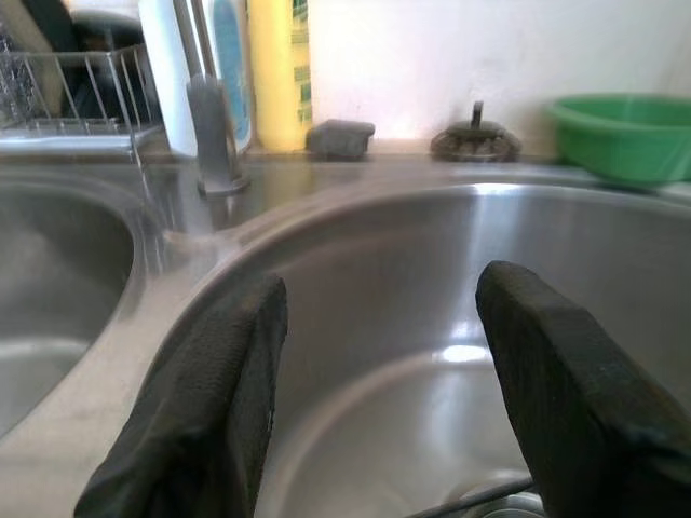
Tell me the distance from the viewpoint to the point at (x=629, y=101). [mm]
About 396 mm
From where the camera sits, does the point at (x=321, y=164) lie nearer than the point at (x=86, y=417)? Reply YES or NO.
NO
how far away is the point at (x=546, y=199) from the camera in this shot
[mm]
About 331 mm
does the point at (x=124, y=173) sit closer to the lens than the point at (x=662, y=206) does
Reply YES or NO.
NO
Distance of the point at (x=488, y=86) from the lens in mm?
About 407 mm
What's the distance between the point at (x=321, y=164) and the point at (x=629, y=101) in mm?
About 289 mm
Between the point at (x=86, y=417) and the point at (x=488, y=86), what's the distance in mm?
About 403 mm
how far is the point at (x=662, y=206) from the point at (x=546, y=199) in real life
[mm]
About 77 mm
